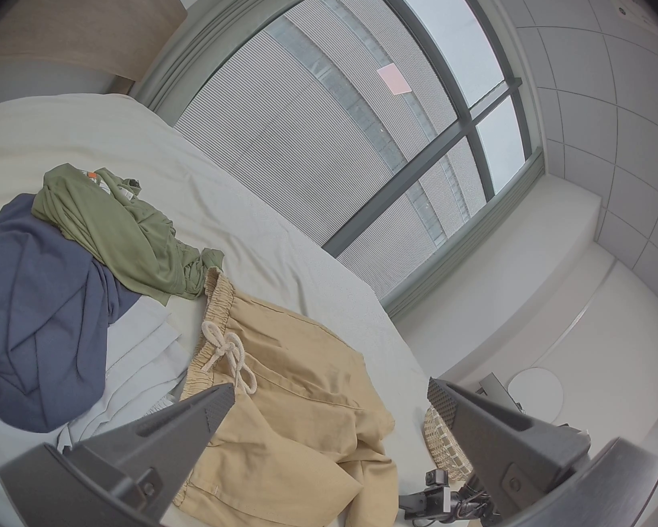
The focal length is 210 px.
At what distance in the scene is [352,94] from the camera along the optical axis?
3.880ft

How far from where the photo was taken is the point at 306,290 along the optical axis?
0.63 m

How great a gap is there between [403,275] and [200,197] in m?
1.92

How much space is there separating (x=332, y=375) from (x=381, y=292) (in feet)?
6.10

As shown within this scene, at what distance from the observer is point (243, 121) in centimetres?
109.6

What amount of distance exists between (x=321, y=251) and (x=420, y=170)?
1.02 metres

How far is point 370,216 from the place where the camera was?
1.57m

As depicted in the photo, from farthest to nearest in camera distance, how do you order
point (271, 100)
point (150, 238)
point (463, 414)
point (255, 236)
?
point (271, 100) → point (255, 236) → point (150, 238) → point (463, 414)

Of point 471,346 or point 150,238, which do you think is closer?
point 150,238

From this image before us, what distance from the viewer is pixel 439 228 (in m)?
1.88

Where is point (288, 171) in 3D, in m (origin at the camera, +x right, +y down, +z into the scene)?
(-0.270, -0.629, 1.351)

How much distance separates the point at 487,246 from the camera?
1901 millimetres

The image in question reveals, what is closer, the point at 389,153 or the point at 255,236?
the point at 255,236

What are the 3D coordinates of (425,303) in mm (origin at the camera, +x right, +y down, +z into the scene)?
(1035, 416, 2073)

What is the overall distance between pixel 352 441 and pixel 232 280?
1.107 ft

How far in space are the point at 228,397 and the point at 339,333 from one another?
519mm

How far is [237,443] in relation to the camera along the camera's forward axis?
12.7 centimetres

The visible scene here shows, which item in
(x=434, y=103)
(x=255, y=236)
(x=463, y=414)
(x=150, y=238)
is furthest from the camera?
(x=434, y=103)

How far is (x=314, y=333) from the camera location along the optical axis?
18.33 inches

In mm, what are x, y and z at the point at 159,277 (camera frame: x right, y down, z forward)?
(-216, 15, 219)

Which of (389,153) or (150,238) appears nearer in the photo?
(150,238)

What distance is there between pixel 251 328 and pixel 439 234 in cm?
207.4

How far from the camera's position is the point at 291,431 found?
0.19 metres
